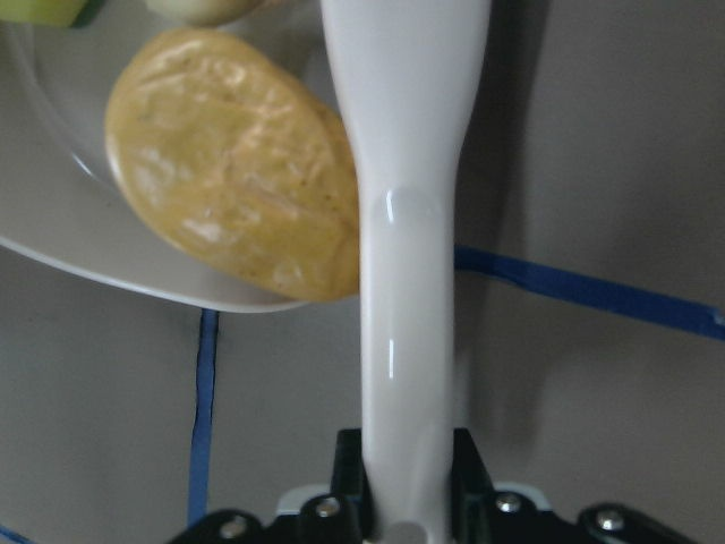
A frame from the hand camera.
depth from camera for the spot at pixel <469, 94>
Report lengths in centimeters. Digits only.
13.1
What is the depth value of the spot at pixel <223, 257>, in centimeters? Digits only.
14.7
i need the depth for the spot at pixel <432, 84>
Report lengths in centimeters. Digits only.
12.6
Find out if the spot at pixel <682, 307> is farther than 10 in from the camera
No
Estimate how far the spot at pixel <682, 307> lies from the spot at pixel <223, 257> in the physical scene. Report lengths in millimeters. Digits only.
141
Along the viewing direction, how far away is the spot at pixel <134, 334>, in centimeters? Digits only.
24.3
